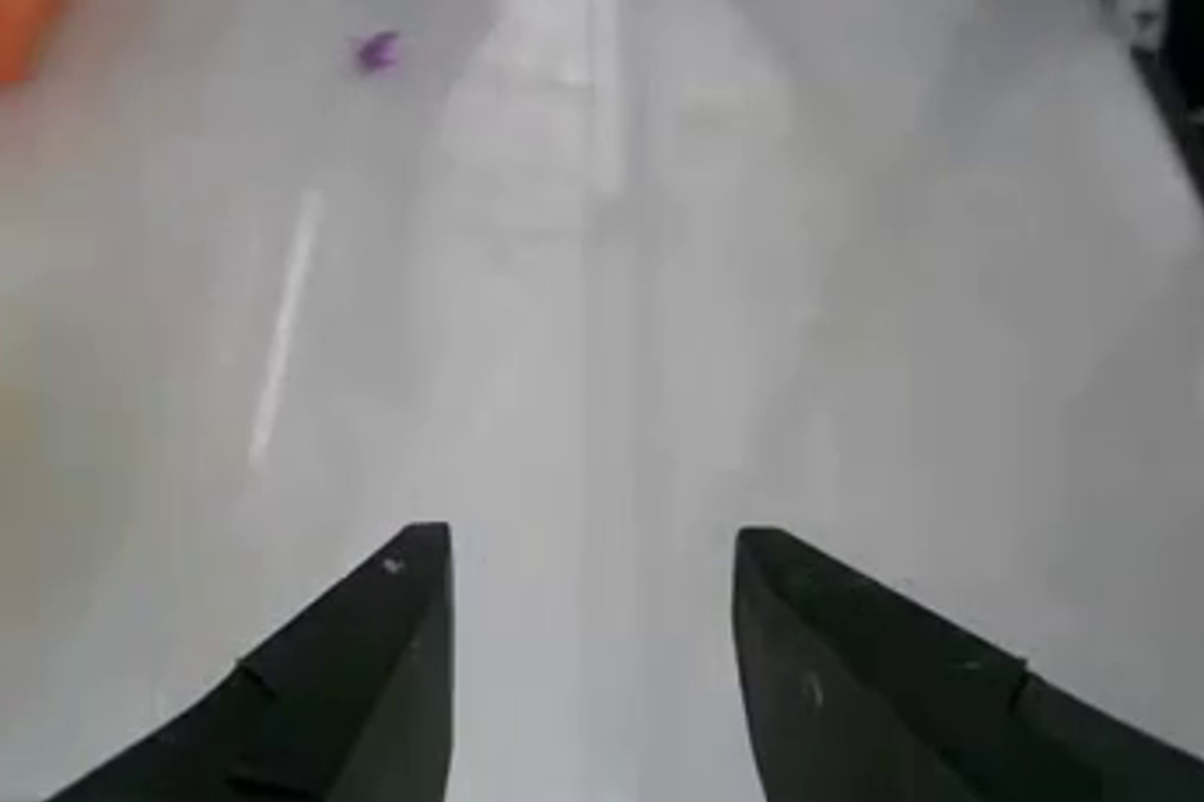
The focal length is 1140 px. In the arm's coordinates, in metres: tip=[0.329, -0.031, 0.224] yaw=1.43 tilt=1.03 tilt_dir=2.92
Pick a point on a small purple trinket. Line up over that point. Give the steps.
Small purple trinket: at (372, 54)
Spot straight below the gripper: below the image
Error right in the image: about -0.040 m
Error up in the image: about 0.370 m
Image right, in the arm's axes = (cos(yaw), sin(yaw)) = (cos(1.43), sin(1.43)) = (0.140, 0.990)
Image up, in the arm's axes = (-sin(yaw), cos(yaw)) = (-0.990, 0.140)
Move = error right * image right + error up * image up = -0.040 * (0.140, 0.990) + 0.370 * (-0.990, 0.140) = (-0.372, 0.012) m
Goal = tip + move = (0.329, -0.031) + (-0.372, 0.012) = (-0.043, -0.019) m
Length of the move = sqrt((-0.372)^2 + 0.012^2) = 0.372 m
Lined up already (within 0.02 m)? 0.372 >= 0.02, so no
